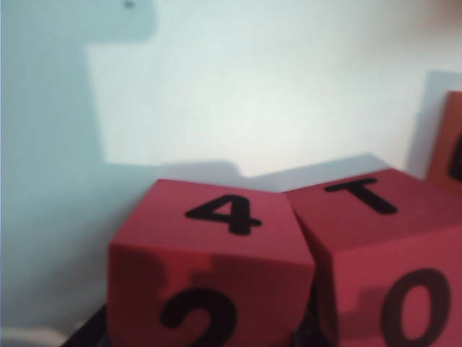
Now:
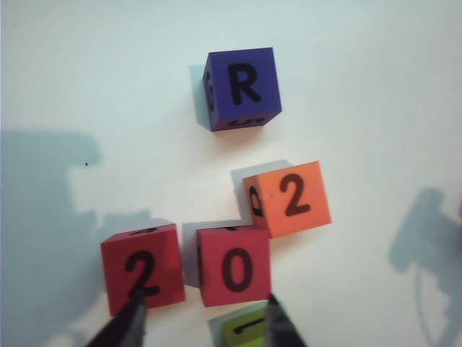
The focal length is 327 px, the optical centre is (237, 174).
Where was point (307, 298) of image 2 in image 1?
out of view
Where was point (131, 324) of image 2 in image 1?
on the gripper
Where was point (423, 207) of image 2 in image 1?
out of view
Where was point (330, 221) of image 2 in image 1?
out of view
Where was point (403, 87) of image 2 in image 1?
out of view
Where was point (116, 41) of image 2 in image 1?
out of view
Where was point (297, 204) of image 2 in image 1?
out of view
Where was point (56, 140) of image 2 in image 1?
out of view
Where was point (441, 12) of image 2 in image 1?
out of view
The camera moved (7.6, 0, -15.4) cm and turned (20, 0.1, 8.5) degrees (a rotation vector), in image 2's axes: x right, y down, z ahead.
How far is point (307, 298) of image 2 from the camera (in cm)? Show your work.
Same point in image 1: out of view, so can't triangulate
Depth ≈ 30.1 cm
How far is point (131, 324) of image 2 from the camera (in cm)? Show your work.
Same point in image 1: it moves with the camera, so can't triangulate
Depth ≈ 8.2 cm
